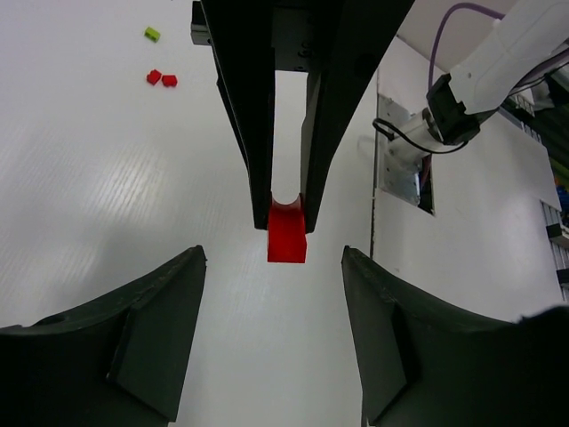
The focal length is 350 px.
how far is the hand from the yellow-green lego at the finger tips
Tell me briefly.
39.6 centimetres from the fingertips.

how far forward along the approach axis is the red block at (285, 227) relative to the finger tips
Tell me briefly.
The red block at (285, 227) is 0.9 centimetres ahead.

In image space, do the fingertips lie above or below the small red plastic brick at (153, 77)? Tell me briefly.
The fingertips appear below the small red plastic brick at (153, 77) in the image.

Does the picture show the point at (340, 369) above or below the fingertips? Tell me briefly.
The point at (340, 369) appears below the fingertips in the picture.

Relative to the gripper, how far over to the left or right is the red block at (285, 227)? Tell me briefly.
I'd say 0.6 centimetres right.

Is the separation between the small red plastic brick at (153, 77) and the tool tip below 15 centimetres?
no

